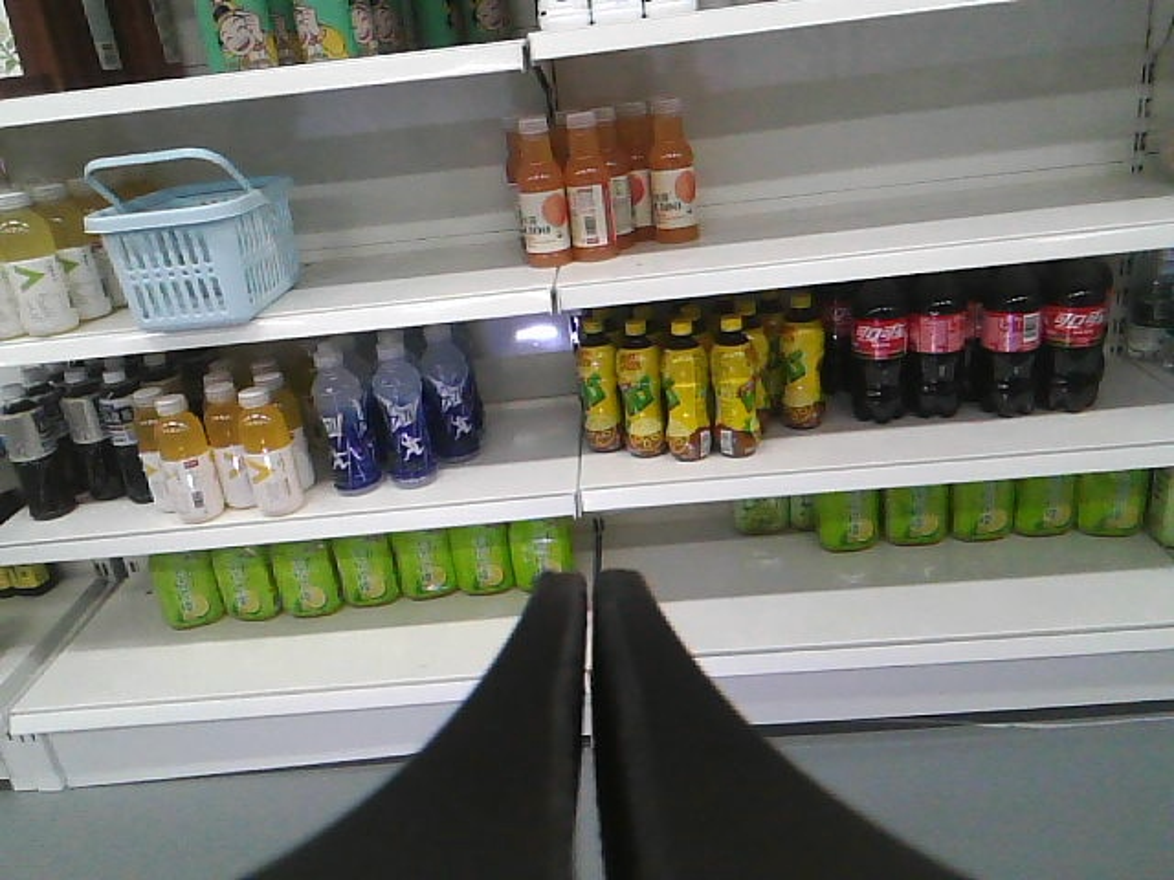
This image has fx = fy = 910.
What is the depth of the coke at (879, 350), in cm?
126.0
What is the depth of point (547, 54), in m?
1.045
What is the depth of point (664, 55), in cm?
138.9
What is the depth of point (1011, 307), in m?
1.278
